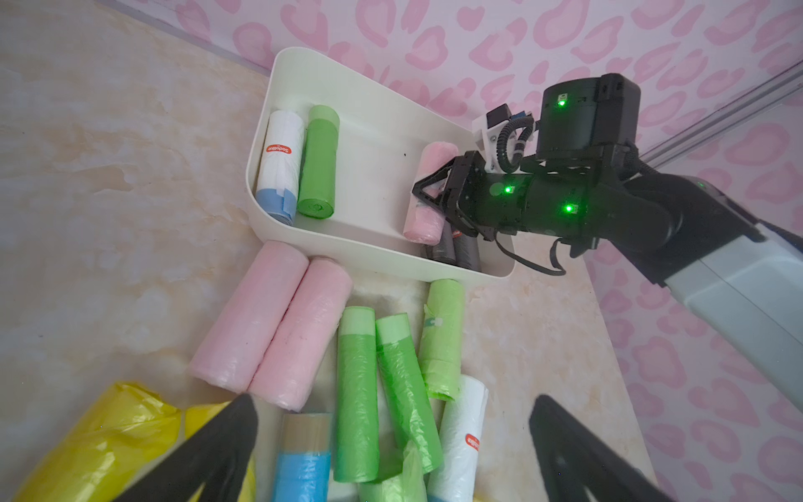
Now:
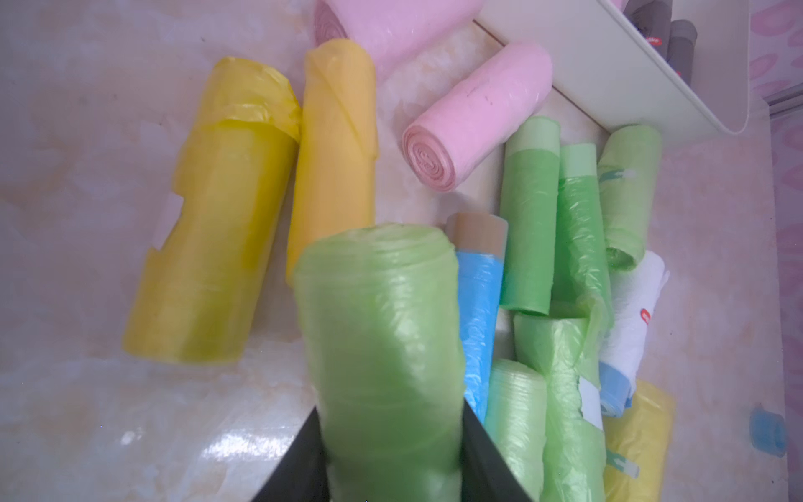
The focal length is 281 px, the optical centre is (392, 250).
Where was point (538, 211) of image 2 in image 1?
[356, 387]
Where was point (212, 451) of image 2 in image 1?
out of view
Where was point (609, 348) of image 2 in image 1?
[443, 482]
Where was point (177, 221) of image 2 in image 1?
out of view
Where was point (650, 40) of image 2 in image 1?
[440, 215]
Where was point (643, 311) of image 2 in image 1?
[468, 437]
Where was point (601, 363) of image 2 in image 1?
[435, 498]
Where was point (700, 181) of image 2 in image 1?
[521, 284]
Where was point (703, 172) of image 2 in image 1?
[523, 276]
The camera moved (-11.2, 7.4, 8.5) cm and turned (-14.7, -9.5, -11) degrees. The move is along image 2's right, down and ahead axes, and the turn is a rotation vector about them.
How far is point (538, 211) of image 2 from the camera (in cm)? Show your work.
Match in image 1: (356, 387)
Lens distortion: small, but non-square pixels can throw off triangulation
Estimated depth ≈ 21.0 cm
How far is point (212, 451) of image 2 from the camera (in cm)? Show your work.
Match in image 1: out of view, so can't triangulate
Estimated depth ≈ 15.2 cm
